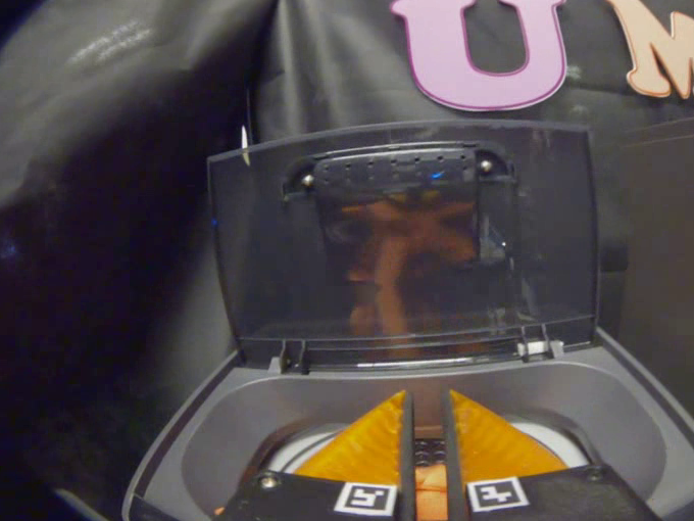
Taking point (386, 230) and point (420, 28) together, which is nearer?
point (386, 230)

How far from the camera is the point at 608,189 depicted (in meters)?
0.406

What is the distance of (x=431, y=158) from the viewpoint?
23.7cm

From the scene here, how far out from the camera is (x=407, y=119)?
47.5 centimetres

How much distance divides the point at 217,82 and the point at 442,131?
0.334 meters

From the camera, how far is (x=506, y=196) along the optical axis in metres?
0.235

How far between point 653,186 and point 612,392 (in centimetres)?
19.4

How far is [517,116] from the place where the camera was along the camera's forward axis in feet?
1.379

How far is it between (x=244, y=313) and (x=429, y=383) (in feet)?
0.592

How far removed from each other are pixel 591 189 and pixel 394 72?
0.397 metres

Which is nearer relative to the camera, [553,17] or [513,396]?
[513,396]

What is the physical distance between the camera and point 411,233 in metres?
0.256

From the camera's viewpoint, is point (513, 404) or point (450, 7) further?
point (450, 7)

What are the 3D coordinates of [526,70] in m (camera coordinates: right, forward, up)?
(0.257, 0.389, 0.348)

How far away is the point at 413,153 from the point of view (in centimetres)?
24.0

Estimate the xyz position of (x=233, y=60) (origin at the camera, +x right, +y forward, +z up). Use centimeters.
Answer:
(-19.0, 38.4, 32.1)

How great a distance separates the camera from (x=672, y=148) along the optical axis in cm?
14.6

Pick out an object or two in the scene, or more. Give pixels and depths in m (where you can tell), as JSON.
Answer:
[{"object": "orange cloth", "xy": [432, 500]}, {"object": "lid", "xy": [403, 235], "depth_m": 0.258}]
